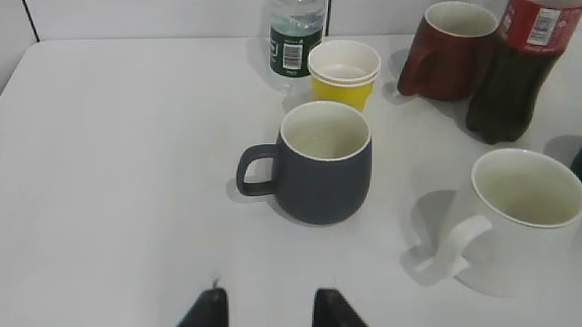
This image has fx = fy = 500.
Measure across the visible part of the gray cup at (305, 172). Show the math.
Actual size ≈ 10.6 cm
Endpoints: (286, 212), (339, 103)
Size in the image = √((339 − 286)² + (212 − 103)²) = 121 px
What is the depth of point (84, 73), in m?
0.62
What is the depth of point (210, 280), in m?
0.41
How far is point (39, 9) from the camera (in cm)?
64.4
